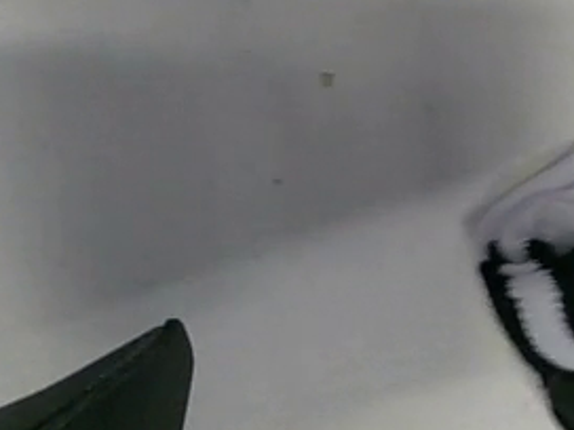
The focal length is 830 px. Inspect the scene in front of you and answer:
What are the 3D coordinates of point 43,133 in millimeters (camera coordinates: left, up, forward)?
(41, 14, 149)

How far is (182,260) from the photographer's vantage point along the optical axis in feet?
0.558

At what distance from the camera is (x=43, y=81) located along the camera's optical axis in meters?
0.145

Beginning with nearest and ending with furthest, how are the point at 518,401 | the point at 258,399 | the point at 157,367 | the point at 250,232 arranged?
1. the point at 157,367
2. the point at 250,232
3. the point at 258,399
4. the point at 518,401

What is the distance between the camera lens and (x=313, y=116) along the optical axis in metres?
0.164

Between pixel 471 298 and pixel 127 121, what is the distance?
3.80 inches

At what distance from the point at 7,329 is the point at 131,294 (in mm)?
23

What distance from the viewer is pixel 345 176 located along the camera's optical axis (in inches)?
6.80

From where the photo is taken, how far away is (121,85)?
149mm

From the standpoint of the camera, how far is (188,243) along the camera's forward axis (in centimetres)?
16.9

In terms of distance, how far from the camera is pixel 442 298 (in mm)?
199

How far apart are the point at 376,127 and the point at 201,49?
0.040 meters

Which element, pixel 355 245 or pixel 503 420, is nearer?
pixel 355 245

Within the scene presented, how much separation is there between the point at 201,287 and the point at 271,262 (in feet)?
0.050

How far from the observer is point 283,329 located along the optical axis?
0.187 metres

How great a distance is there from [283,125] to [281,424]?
0.078 meters

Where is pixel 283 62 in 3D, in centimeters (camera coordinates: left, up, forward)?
(0.0, 2.8, 15.7)

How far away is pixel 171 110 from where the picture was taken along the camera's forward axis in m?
0.154

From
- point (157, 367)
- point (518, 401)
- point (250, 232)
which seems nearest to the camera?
point (157, 367)

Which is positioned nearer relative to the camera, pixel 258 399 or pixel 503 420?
pixel 258 399

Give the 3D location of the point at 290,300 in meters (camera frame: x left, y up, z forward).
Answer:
(-0.001, -0.019, 0.184)
